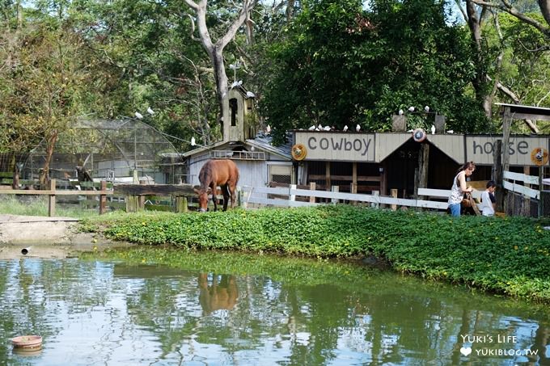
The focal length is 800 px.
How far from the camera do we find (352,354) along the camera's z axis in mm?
10688

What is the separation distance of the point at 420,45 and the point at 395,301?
53.9 feet

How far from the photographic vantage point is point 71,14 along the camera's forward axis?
42.3 metres

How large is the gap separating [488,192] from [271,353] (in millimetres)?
10314

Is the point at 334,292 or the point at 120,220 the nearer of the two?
the point at 334,292

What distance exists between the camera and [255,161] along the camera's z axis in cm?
2903

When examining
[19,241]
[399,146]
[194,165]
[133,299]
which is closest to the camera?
[133,299]

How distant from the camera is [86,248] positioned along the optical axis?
20.6 m

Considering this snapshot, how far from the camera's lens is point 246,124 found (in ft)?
99.7

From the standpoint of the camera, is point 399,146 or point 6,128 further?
point 6,128

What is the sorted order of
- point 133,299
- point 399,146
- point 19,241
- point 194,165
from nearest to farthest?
point 133,299
point 19,241
point 399,146
point 194,165

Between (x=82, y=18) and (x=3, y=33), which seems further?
(x=82, y=18)

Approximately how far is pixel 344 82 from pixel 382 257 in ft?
41.2

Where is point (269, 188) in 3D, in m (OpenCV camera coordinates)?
(-0.16, 0.17, 24.62)

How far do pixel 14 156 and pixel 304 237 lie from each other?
19810 millimetres

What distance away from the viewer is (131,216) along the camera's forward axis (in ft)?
71.9

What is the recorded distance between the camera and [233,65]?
33.6 meters

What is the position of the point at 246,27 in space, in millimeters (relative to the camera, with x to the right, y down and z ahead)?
(-1497, -8140, 41844)

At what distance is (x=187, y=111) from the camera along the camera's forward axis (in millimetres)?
43875

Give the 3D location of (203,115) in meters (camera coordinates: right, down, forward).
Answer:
(-3.85, -3.65, 43.16)

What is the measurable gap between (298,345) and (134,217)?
37.5ft

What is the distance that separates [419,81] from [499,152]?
27.0ft

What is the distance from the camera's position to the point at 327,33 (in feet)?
94.3
